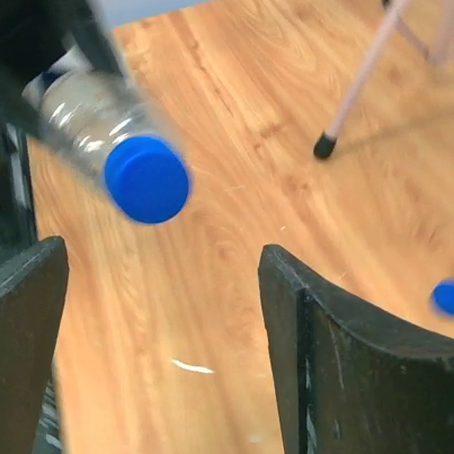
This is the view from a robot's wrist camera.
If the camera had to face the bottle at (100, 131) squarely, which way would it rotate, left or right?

left

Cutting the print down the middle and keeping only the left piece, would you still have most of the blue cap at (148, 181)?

yes

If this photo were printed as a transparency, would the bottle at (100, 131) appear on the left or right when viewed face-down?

right

